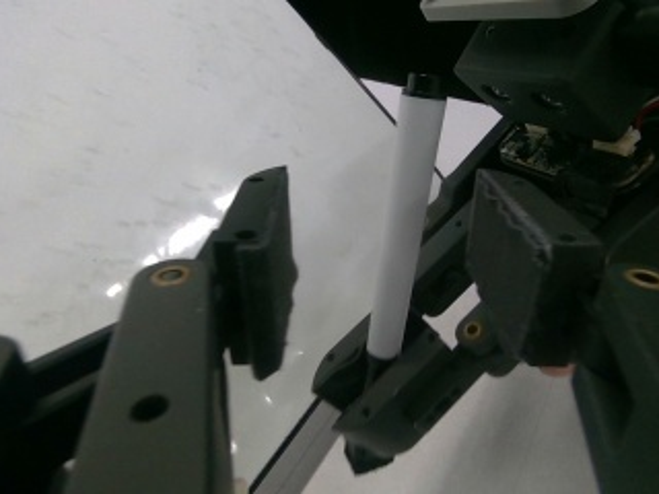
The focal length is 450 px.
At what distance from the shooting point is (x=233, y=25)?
0.258 metres

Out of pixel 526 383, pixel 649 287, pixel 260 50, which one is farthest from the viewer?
pixel 260 50

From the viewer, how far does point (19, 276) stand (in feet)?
0.566

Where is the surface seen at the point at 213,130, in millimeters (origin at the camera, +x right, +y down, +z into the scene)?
(-59, -59, 230)

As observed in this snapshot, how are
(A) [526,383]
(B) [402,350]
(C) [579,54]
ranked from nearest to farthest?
1. (C) [579,54]
2. (B) [402,350]
3. (A) [526,383]

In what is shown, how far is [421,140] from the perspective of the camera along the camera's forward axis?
0.106 metres

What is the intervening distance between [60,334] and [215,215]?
0.263 ft

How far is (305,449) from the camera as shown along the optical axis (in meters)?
0.222

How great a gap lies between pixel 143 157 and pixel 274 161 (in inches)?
2.56

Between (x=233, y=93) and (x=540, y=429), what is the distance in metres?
0.235

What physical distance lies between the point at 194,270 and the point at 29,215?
0.138 meters

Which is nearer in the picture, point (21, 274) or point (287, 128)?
point (21, 274)

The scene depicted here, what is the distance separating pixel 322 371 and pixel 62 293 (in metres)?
0.107

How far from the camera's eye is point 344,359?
148 millimetres

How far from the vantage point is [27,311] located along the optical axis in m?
0.170

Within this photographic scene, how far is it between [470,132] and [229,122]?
27.5 cm

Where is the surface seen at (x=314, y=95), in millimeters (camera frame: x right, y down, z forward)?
(-9, -91, 269)

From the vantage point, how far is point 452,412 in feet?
0.745

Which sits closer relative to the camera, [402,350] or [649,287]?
[649,287]

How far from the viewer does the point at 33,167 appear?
0.615 feet

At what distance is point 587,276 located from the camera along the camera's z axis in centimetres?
7.5

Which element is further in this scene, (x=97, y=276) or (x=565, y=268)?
(x=97, y=276)

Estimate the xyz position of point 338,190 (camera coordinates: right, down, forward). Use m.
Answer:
(0.006, -0.032, 0.254)
